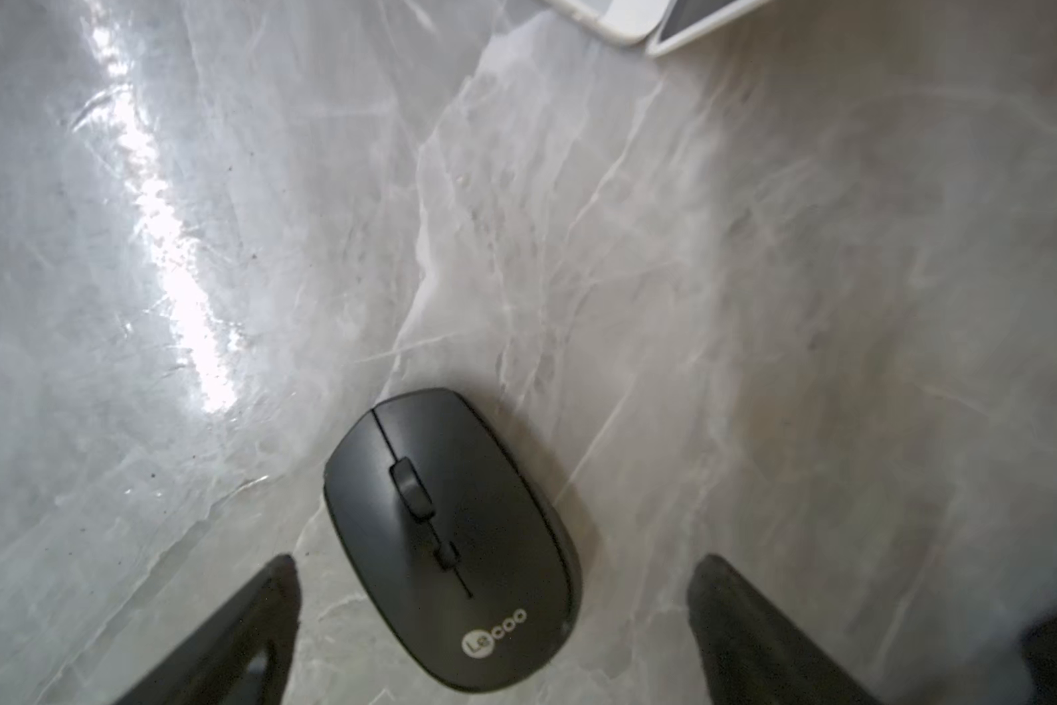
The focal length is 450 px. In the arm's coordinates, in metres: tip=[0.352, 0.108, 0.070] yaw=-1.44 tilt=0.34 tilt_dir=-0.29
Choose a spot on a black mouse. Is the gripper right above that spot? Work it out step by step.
Black mouse: at (453, 536)
Spot straight below the gripper: (477, 489)
Offset right in the picture ≈ -0.007 m
Offset up in the picture ≈ -0.013 m
Picture right, in the arm's axes = (cos(yaw), sin(yaw)) = (cos(-1.44), sin(-1.44)) = (0.130, -0.991)
Picture up, in the arm's axes = (-sin(yaw), cos(yaw)) = (0.991, 0.130)
Move = offset right × picture right + offset up × picture up = -0.007 × (0.130, -0.991) + (-0.013) × (0.991, 0.130) = (-0.014, 0.005) m
Goal = tip + move = (0.352, 0.108) + (-0.014, 0.005) = (0.338, 0.113) m
Distance to move = √((-0.014)² + 0.005²) = 0.015 m
Lined up (within 0.02 m)? 0.015 < 0.02, so yes
